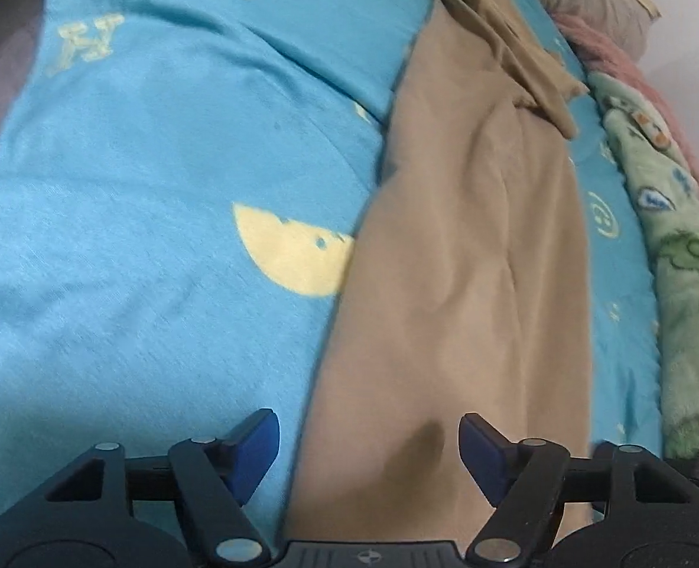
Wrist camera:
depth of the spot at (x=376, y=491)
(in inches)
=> approximately 6.0 inches
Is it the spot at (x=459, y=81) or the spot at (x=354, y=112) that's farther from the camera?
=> the spot at (x=459, y=81)
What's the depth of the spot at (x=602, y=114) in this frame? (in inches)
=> approximately 29.7 inches
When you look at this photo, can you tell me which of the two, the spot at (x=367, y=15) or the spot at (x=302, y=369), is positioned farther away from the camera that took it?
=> the spot at (x=367, y=15)
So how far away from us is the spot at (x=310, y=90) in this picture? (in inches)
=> approximately 8.9 inches
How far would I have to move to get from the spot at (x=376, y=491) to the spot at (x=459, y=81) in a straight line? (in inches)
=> approximately 12.3 inches
